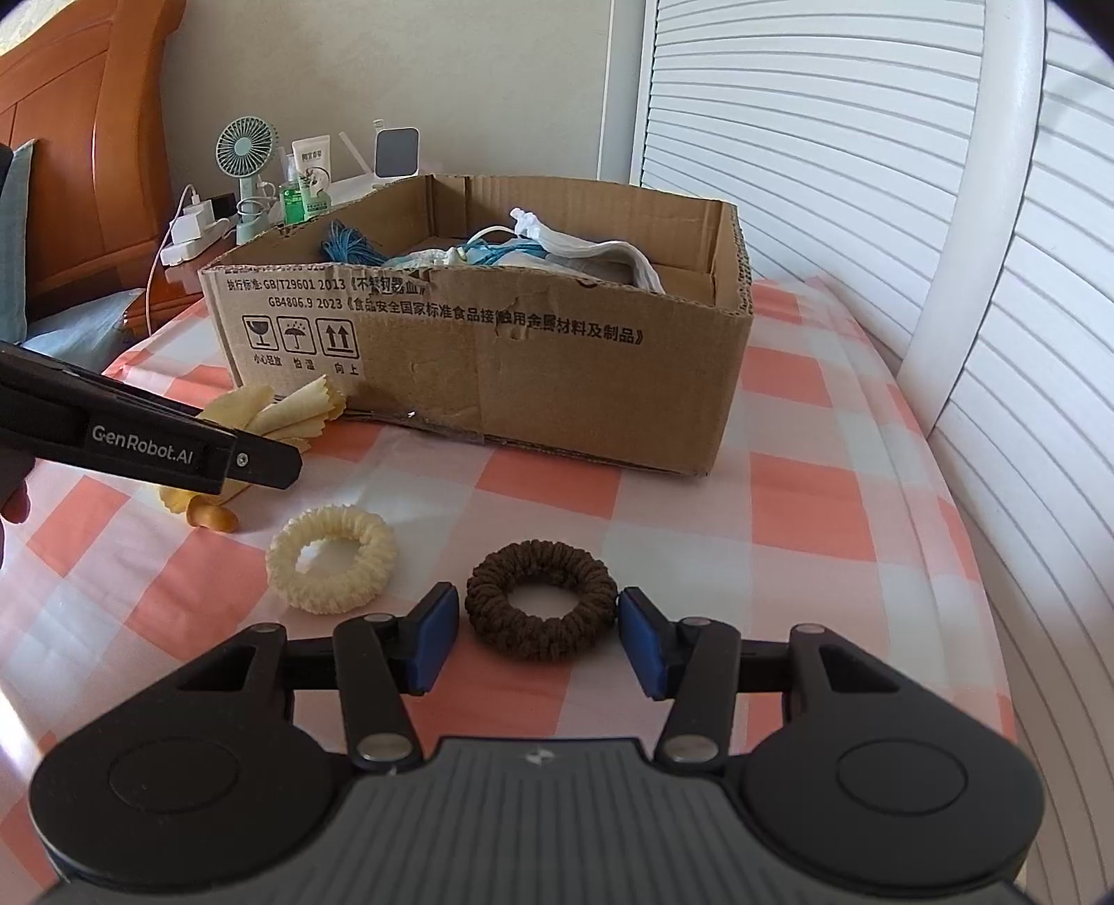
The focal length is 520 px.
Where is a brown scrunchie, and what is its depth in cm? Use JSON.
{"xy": [520, 636], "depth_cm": 14.7}
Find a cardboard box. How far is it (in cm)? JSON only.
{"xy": [593, 369], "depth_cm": 18.6}
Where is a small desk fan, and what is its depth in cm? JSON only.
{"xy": [245, 145], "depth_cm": 58.4}
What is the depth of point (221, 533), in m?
0.186
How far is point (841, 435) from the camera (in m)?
0.240
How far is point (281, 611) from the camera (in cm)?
15.9
